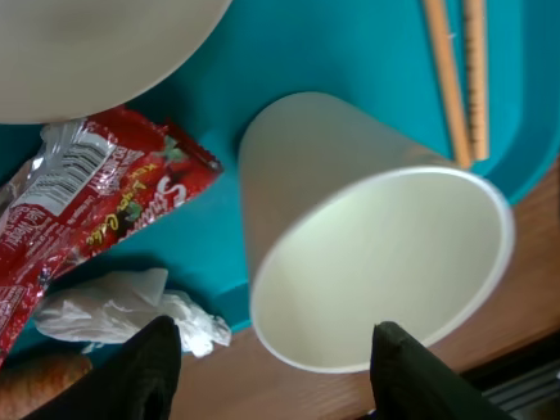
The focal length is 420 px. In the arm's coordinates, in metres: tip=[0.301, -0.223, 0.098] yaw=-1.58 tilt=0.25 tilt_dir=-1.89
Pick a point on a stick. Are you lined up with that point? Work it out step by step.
Stick: pixel (428, 1)
Going straight down, the gripper lands at: (259, 288)
Error right in the image ≈ 0.084 m
Error up in the image ≈ 0.059 m
Image right, in the arm's axes = (cos(yaw), sin(yaw)) = (cos(-1.58), sin(-1.58)) = (-0.009, -1.000)
Image up, in the arm's axes = (-sin(yaw), cos(yaw)) = (1.000, -0.009)
Move = error right * image right + error up * image up = 0.084 * (-0.009, -1.000) + 0.059 * (1.000, -0.009) = (0.058, -0.085) m
Goal = tip + move = (0.301, -0.223) + (0.058, -0.085) = (0.359, -0.308) m
Distance to move = sqrt(0.058^2 + (-0.085)^2) = 0.103 m
Lined up (within 0.02 m)? 0.103 >= 0.02, so no
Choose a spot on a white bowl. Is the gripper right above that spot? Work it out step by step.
White bowl: pixel (14, 40)
Going straight down, the gripper lands at: (259, 288)
Error right in the image ≈ -0.062 m
Error up in the image ≈ 0.052 m
Image right, in the arm's axes = (cos(yaw), sin(yaw)) = (cos(-1.58), sin(-1.58)) = (-0.009, -1.000)
Image up, in the arm's axes = (-sin(yaw), cos(yaw)) = (1.000, -0.009)
Move = error right * image right + error up * image up = -0.062 * (-0.009, -1.000) + 0.052 * (1.000, -0.009) = (0.053, 0.062) m
Goal = tip + move = (0.301, -0.223) + (0.053, 0.062) = (0.354, -0.161) m
Distance to move = sqrt(0.053^2 + 0.062^2) = 0.082 m
Lined up (within 0.02 m)? 0.082 >= 0.02, so no
